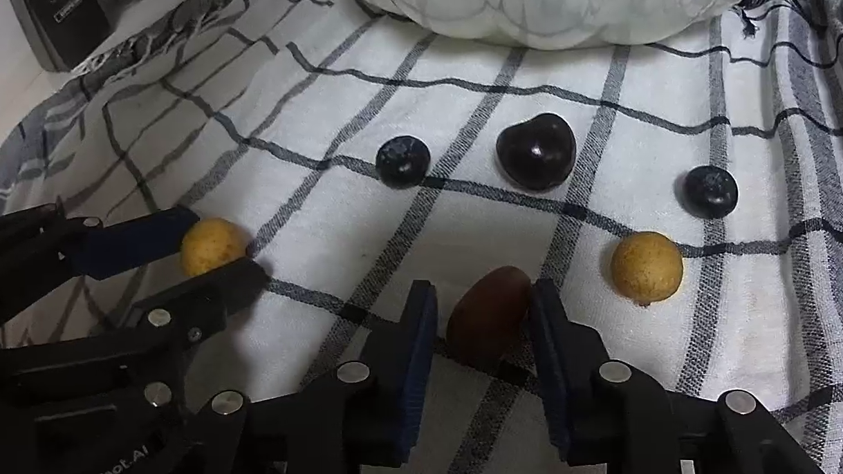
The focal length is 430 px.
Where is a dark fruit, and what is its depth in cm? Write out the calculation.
Pixel: (535, 152)
Opposite edges: (502, 168), (574, 139)
Size in the image = sqrt((574 - 502)^2 + (168 - 139)^2) = 78 px
Physical size: about 2.8 cm
Depth = focal length * physical size / size in the image = 430 * 2.8 / 78 = 15.4 cm
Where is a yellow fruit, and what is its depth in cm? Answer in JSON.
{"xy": [212, 242], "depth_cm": 12.9}
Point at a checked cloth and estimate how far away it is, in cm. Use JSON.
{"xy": [254, 108], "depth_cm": 20.4}
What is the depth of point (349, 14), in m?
0.258
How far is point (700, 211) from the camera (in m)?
0.142
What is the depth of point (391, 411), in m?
0.070
